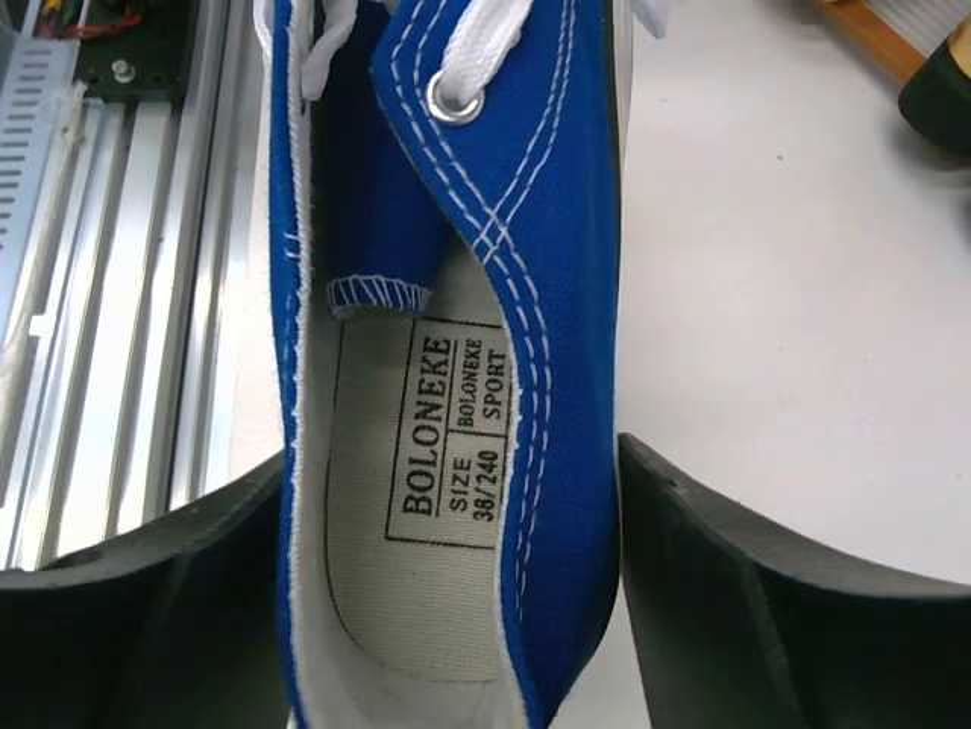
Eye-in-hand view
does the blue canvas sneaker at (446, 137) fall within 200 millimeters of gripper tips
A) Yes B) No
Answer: A) Yes
